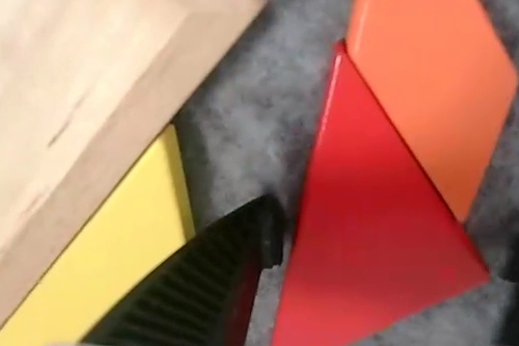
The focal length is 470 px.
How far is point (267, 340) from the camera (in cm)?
13.0
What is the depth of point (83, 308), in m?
0.114
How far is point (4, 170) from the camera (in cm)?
10.3
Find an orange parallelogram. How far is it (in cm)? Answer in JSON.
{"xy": [431, 60], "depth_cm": 8.9}
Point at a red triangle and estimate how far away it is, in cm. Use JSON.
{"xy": [374, 238], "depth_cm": 10.8}
